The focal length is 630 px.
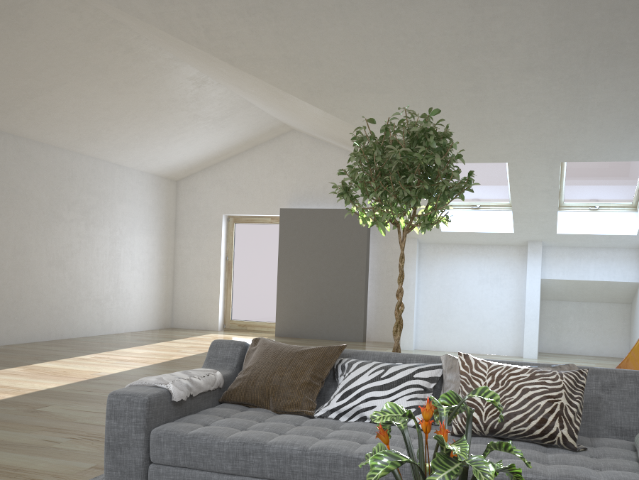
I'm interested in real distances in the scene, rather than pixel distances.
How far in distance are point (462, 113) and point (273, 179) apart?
18.1 feet

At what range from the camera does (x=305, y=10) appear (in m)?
5.75

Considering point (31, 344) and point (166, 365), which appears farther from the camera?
point (31, 344)

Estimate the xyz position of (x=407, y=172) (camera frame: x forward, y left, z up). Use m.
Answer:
(3.33, -0.46, 0.36)

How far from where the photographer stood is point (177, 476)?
2.54 m

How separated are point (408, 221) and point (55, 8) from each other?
477 centimetres

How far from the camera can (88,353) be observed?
7.98 metres

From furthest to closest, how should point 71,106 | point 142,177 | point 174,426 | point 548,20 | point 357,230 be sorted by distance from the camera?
point 142,177 → point 357,230 → point 71,106 → point 548,20 → point 174,426

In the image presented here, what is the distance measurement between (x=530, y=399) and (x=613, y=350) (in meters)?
7.92

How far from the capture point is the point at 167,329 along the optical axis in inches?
459

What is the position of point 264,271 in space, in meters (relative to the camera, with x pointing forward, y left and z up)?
(11.78, 1.00, -0.59)

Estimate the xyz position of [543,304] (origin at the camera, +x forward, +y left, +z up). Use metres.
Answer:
(9.77, -3.59, -1.02)

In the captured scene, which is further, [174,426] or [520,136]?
[520,136]

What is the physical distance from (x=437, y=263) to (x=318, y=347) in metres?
6.76

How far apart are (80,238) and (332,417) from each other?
26.4 ft

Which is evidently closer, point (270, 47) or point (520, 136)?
point (270, 47)

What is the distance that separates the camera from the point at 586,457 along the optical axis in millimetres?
2240

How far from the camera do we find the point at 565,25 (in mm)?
5284

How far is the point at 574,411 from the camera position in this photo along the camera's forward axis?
2410 millimetres

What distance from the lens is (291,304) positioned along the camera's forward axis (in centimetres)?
1098

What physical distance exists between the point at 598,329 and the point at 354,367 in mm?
7769

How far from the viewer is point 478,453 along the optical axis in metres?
2.29

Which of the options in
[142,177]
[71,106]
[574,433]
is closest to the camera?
[574,433]
